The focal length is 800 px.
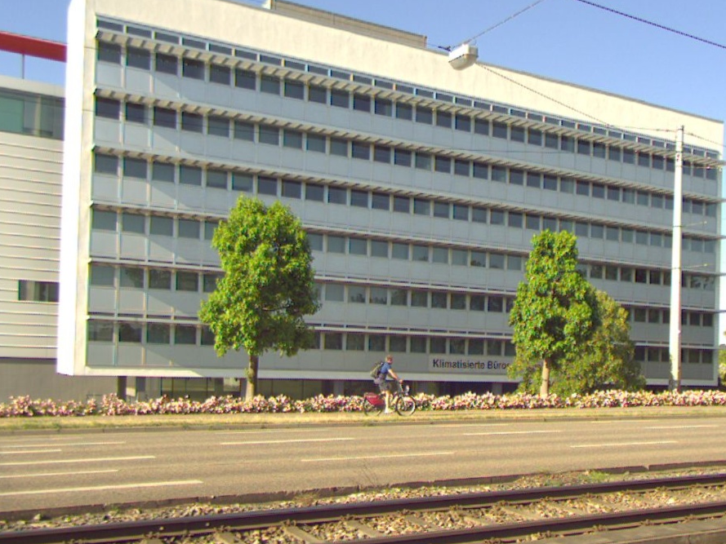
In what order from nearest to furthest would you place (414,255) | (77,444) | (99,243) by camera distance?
1. (77,444)
2. (99,243)
3. (414,255)

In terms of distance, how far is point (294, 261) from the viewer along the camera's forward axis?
2683 centimetres

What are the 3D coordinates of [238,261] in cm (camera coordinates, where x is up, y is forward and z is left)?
(31, 2638, 406)

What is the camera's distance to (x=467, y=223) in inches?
2545

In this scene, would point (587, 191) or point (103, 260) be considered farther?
point (587, 191)

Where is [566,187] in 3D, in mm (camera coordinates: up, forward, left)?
(6859, 69831, -17496)

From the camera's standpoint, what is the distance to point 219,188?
2174 inches

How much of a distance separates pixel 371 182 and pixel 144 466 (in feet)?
161

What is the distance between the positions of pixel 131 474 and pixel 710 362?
75836mm

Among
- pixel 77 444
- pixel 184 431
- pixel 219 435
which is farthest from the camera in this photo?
pixel 184 431

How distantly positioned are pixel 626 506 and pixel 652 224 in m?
70.2

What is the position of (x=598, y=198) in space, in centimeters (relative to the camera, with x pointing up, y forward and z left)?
(619, 7140, -2073)

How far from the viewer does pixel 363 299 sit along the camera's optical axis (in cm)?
5970

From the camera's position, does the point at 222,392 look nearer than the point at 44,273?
Yes

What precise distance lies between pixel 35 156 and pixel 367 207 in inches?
1080

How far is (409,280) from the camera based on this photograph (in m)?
60.5

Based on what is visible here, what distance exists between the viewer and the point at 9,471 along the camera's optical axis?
1107 centimetres

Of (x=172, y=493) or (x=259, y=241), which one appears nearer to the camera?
(x=172, y=493)

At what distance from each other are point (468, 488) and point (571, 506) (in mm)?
1265

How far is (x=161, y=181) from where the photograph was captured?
175 ft

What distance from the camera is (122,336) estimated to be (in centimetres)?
5157

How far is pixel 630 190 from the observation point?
7337cm

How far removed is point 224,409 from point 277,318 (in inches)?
164
